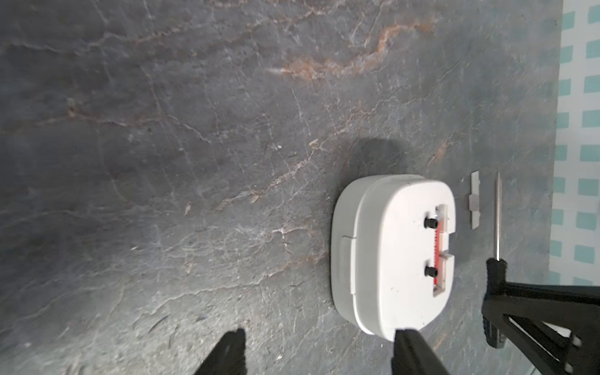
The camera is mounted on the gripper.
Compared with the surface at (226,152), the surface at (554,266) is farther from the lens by 0.457 m.
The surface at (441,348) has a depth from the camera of 0.298 m.
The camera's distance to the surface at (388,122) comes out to 0.223 m.
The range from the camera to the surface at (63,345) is 0.116 m.
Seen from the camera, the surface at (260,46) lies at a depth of 0.154 m.
